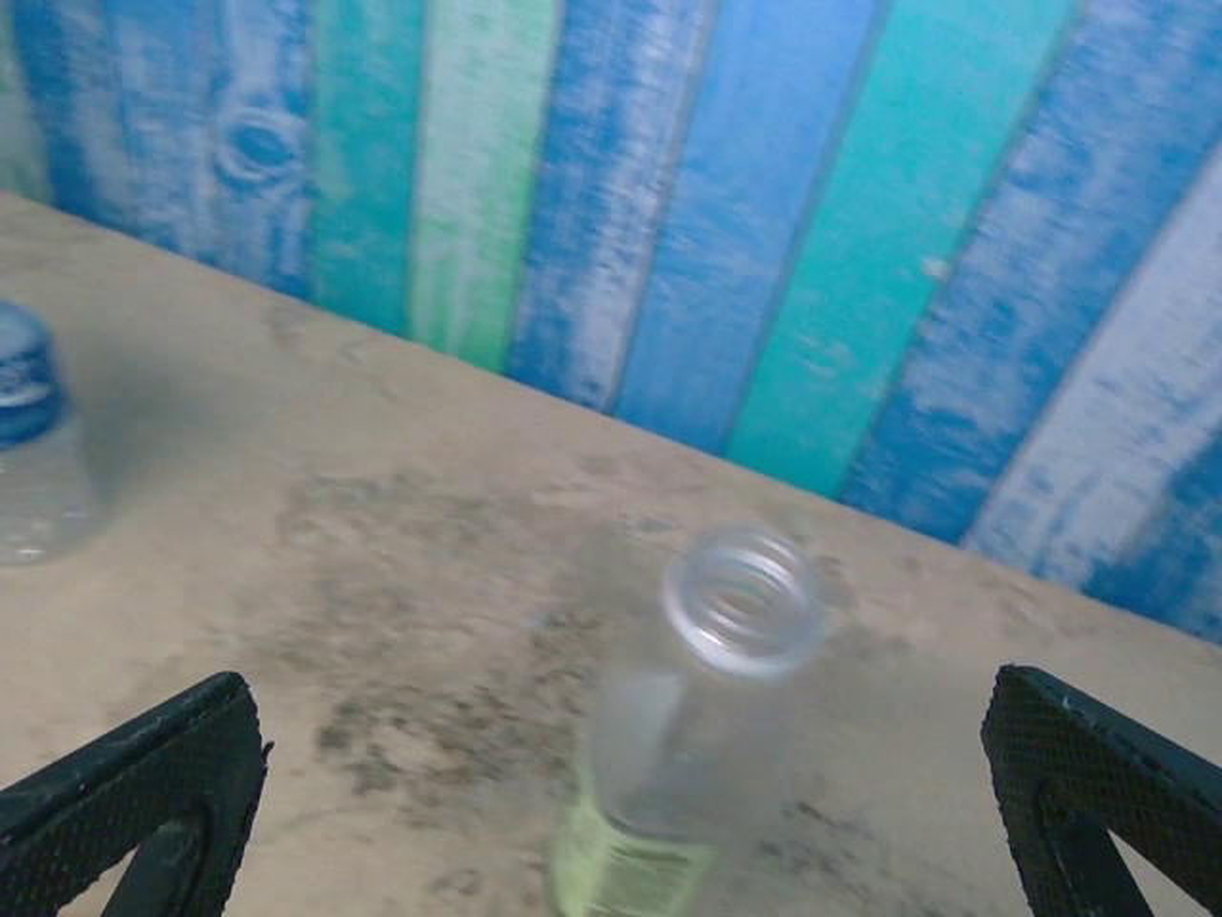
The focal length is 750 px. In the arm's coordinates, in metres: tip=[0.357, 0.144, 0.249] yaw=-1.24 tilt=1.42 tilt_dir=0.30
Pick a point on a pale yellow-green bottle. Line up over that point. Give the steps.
Pale yellow-green bottle: pixel (694, 763)
Spot straight below the gripper: below the image
Offset right in the image ≈ 0.039 m
Offset up in the image ≈ 0.053 m
Image right, in the arm's axes = (cos(yaw), sin(yaw)) = (cos(-1.24), sin(-1.24)) = (0.325, -0.946)
Image up, in the arm's axes = (-sin(yaw), cos(yaw)) = (0.946, 0.325)
Move = offset right × image right + offset up × image up = 0.039 × (0.325, -0.946) + 0.053 × (0.946, 0.325) = (0.063, -0.020) m
New position = tip + move = (0.357, 0.144) + (0.063, -0.020) = (0.420, 0.124) m
Distance to move = √(0.063² + (-0.020)²) = 0.066 m
Lined up to begin with (within 0.02 m)? 0.066 ≥ 0.02, so no
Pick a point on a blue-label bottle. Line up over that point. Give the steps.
Blue-label bottle: pixel (31, 459)
Spot straight below the gripper: below the image
Offset right in the image ≈ -0.252 m
Offset up in the image ≈ 0.225 m
Image right, in the arm's axes = (cos(yaw), sin(yaw)) = (cos(-1.24), sin(-1.24)) = (0.325, -0.946)
Image up, in the arm's axes = (-sin(yaw), cos(yaw)) = (0.946, 0.325)
Move = offset right × image right + offset up × image up = -0.252 × (0.325, -0.946) + 0.225 × (0.946, 0.325) = (0.131, 0.312) m
New position = tip + move = (0.357, 0.144) + (0.131, 0.312) = (0.488, 0.456) m
Distance to move = √(0.131² + 0.312²) = 0.338 m
Lined up to begin with (within 0.02 m)? 0.338 ≥ 0.02, so no
